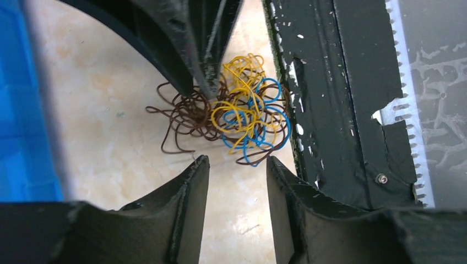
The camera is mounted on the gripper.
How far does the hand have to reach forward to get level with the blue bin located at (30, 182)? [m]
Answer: Approx. 0.010 metres.
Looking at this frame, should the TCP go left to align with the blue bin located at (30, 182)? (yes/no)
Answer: Yes.
